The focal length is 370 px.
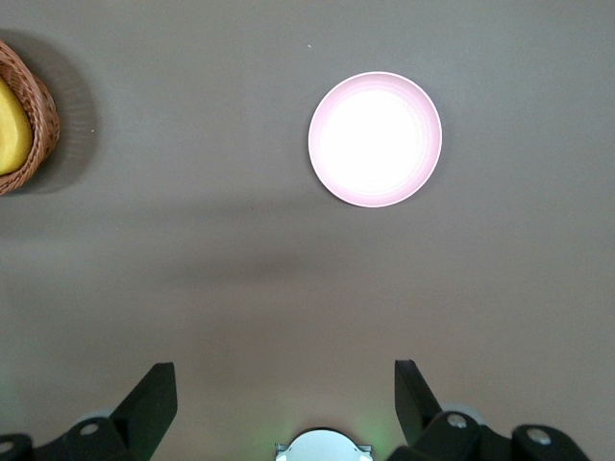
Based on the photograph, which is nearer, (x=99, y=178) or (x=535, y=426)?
(x=535, y=426)

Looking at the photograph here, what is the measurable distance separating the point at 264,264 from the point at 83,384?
0.450 meters

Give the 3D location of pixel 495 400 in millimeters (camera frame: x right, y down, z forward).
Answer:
(334, 303, 664)

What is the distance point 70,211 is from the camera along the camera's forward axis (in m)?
0.640

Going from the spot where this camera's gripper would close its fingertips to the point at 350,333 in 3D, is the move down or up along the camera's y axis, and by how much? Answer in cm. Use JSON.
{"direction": "down", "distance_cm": 11.9}

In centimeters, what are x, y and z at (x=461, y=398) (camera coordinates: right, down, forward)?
(27.5, 30.1, 66.8)

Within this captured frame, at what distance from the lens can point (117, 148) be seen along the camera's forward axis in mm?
608

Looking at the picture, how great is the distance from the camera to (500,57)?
1.754 ft

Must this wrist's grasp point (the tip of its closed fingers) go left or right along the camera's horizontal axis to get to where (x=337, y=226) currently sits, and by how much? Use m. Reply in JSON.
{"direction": "right", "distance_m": 0.057}

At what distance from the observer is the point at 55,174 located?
2.055ft

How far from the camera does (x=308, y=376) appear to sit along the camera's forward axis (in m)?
0.680

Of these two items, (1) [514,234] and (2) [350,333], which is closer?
(1) [514,234]

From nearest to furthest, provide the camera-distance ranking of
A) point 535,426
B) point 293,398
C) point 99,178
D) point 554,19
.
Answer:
1. point 535,426
2. point 554,19
3. point 99,178
4. point 293,398

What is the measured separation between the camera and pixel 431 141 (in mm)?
556

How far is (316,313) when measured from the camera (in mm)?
650

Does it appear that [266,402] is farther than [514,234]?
Yes

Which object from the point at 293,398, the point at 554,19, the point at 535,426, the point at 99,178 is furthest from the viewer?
the point at 293,398

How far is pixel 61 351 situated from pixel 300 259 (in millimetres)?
502

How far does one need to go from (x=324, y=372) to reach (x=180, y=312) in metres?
0.283

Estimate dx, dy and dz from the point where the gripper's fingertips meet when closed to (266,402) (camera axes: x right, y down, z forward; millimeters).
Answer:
(-71, 263, 536)

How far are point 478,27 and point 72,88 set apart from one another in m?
0.628

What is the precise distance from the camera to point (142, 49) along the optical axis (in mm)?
568

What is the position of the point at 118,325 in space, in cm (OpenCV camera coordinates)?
(-35.5, 17.3, 68.6)

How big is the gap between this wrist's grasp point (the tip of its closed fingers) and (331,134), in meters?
0.457

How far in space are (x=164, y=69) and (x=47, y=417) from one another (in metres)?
0.721

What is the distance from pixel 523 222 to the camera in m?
0.587

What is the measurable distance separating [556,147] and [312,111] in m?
0.374
